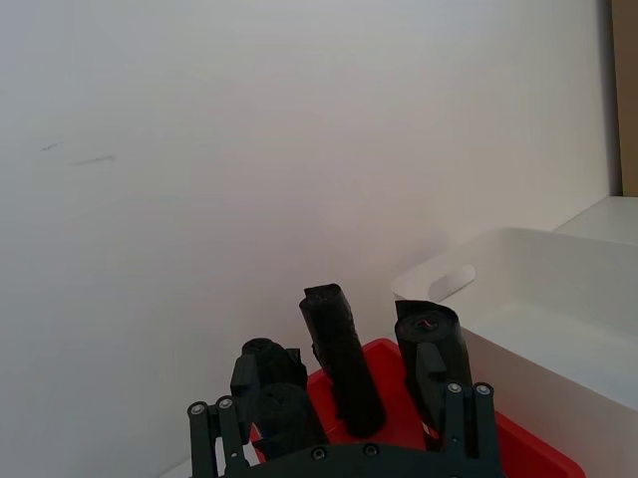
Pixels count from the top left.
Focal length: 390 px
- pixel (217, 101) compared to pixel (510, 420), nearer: Pixel (510, 420)
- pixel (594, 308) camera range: 44 cm
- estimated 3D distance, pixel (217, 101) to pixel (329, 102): 14 cm
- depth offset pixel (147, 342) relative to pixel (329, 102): -7 cm
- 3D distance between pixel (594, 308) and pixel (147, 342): 50 cm
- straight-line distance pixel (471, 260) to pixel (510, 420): 23 cm
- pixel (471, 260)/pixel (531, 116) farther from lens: Pixel (531, 116)
